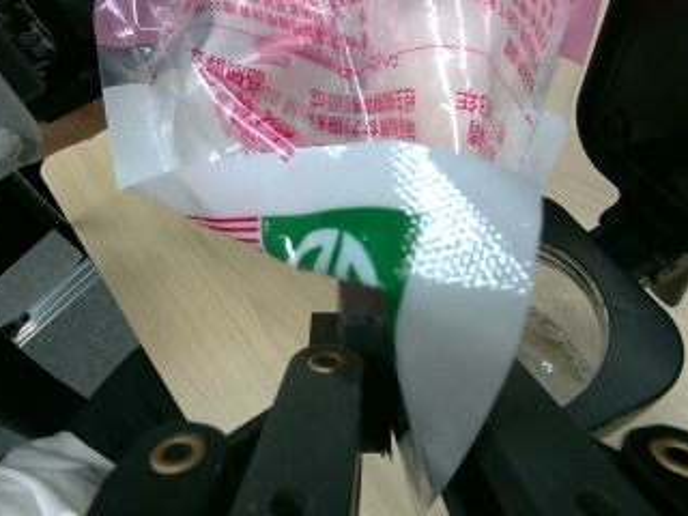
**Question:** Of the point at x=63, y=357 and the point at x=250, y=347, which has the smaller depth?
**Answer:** The point at x=250, y=347

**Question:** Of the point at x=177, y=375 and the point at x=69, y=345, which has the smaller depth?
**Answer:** The point at x=177, y=375

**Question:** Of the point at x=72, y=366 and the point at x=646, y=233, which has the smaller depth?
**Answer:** The point at x=646, y=233

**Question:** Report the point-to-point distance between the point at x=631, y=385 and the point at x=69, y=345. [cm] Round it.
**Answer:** Roughly 134 centimeters

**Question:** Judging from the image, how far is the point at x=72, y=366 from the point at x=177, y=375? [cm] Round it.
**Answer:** Roughly 108 centimeters

